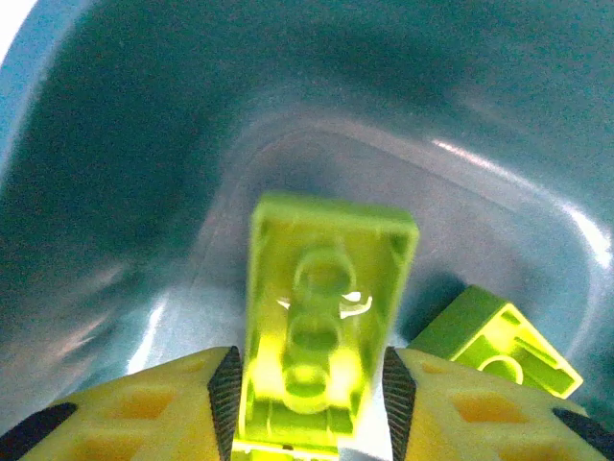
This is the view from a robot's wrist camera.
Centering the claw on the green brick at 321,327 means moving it 2 millimetres right and 12 millimetres up.
